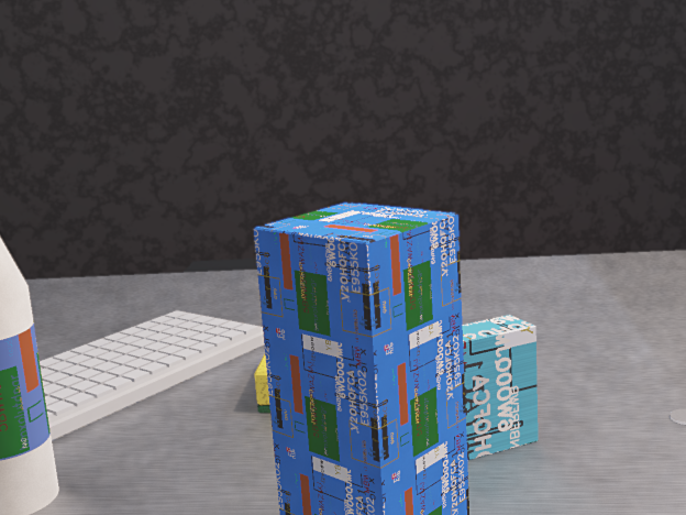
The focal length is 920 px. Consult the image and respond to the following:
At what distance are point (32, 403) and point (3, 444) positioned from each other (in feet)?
0.095

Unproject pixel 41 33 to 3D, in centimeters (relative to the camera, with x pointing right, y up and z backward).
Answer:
(-90.8, 67.4, -274.4)

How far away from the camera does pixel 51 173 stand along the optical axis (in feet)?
9.316

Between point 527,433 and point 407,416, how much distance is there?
21.8cm

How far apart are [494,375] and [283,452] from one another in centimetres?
18.9

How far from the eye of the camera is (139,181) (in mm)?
2900

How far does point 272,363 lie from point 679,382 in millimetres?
390

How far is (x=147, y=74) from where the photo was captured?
2.833 m

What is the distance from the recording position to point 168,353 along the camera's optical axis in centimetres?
79.8

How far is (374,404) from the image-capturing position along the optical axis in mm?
412

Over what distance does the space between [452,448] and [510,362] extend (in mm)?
157

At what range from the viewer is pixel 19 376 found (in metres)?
0.553

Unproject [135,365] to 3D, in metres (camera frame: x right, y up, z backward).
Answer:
(-0.174, -0.091, -0.771)

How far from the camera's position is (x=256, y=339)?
84.2 cm

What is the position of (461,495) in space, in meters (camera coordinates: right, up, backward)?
(0.060, -0.120, -0.471)

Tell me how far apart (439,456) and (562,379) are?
30.6cm

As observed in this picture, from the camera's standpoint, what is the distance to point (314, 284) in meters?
0.420

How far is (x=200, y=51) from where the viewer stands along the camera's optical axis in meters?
2.850
